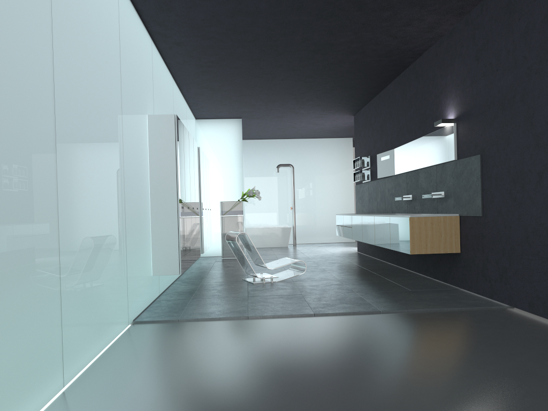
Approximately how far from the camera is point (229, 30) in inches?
266

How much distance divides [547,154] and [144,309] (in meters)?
4.89

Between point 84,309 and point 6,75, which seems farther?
point 84,309

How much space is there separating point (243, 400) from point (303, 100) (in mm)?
9063

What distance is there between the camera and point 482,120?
608cm

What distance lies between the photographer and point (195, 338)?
4626 mm

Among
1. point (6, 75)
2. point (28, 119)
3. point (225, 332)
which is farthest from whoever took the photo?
point (225, 332)

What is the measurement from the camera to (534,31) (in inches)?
195

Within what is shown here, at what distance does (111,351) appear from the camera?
4250 millimetres

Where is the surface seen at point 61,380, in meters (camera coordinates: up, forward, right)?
(-1.15, 3.31, -1.48)

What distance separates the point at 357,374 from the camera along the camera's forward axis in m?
3.49

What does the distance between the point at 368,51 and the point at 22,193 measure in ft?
21.0

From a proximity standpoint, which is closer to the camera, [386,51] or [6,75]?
[6,75]

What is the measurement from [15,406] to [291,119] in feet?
37.8

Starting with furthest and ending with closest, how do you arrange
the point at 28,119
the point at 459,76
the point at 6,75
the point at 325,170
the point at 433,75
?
the point at 325,170 > the point at 433,75 > the point at 459,76 > the point at 28,119 > the point at 6,75

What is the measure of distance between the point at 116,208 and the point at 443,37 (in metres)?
5.46

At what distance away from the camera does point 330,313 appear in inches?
217

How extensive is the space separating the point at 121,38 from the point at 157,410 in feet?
13.2

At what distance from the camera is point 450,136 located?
697cm

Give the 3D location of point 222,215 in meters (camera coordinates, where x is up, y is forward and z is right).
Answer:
(0.00, 12.24, -1.32)

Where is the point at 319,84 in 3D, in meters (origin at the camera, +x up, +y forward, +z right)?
(2.71, 9.77, 0.94)

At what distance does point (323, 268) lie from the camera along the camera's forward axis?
965 cm
